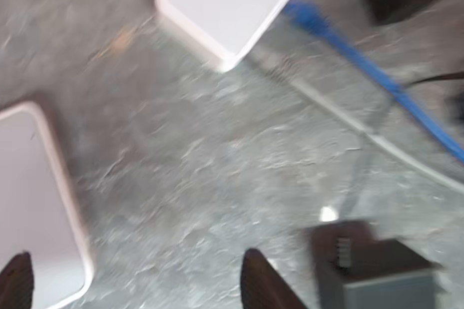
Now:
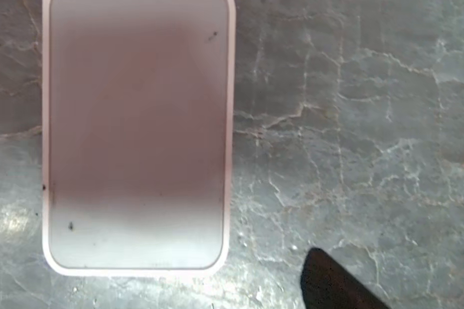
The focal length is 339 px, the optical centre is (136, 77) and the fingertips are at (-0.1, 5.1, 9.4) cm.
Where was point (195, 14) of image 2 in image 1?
[18, 130]
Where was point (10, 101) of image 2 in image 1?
out of view
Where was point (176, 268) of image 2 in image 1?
[61, 300]
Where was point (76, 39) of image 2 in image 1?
out of view
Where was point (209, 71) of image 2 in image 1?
[36, 158]
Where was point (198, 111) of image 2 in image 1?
[39, 185]
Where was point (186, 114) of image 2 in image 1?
[32, 190]
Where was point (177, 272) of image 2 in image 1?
[63, 306]
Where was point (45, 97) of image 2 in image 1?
out of view
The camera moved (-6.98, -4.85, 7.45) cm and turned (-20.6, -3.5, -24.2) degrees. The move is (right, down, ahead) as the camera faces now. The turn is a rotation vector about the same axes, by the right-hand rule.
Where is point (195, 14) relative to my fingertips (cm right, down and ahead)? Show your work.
Same point in image 1: (18, 130)
Lens distortion: small
With the camera's turn undone = (18, 130) rotated by (20.6, 3.5, 24.2) degrees = (51, -40)
Parallax in x = 51 - 195 = -144 px
Pixels from centre = 51 - 136 = -85 px
Depth = (focal length * move right - pixels from centre * move ahead) / parallax = (339 * (-6.98) - (-85) * 7.45) / (-144) = (-2366.22 - (-633.25)) / (-144) = -1732.97 / (-144) = 12.0 cm
Right of the camera = (x - centre x) * depth / focal length = (195 - 136) * 12.0 / 339 = 2.1 cm
Down from the camera = (y - centre y) * depth / focal length = (14 - 77) * 12.0 / 339 = -2.2 cm
From the fingertips = (right, down, depth) - fingertips = (2.1, -2.2, 12.0) - (-0.1, 5.1, 9.4) = (2.2, -7.3, 2.6) cm
Would the fingertips close on that exact spot? no
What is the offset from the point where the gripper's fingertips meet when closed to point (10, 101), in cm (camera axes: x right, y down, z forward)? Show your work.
Same point in image 1: out of view, so can't triangulate
Depth by eye ≈ 14.5 cm
Right of the camera = (x - centre x) * depth / focal length = (10 - 136) * 14.5 / 339 = -5.4 cm
Down from the camera = (y - centre y) * depth / focal length = (101 - 77) * 14.5 / 339 = 1.0 cm
From the fingertips = (right, down, depth) - fingertips = (-5.4, 1.0, 14.5) - (-0.1, 5.1, 9.4) = (-5.3, -4.1, 5.1) cm
Would the fingertips close on that exact spot? no
